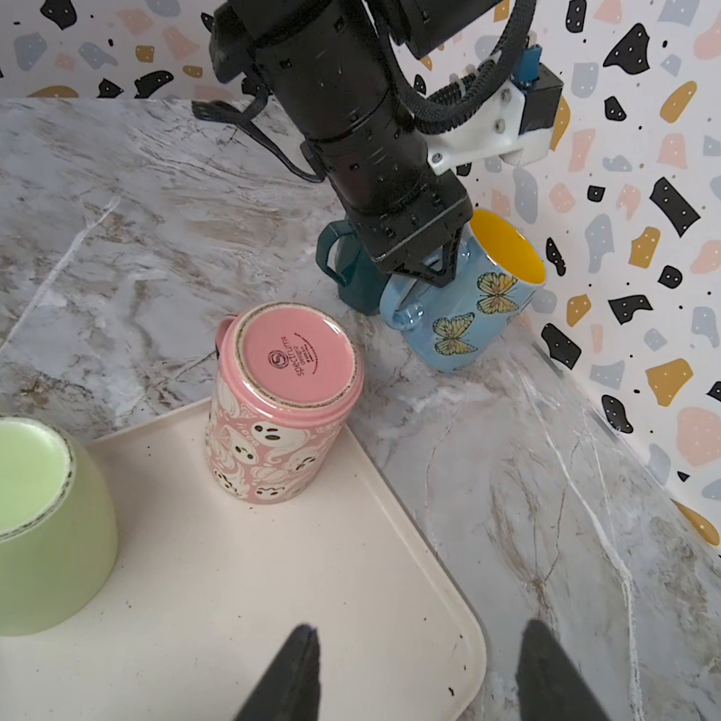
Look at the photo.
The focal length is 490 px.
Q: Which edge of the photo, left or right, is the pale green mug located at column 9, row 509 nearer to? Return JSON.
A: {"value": "left"}
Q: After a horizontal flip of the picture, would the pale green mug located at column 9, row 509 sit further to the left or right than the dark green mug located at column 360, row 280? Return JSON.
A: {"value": "right"}
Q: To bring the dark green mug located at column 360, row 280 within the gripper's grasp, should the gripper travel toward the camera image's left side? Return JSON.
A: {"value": "yes"}
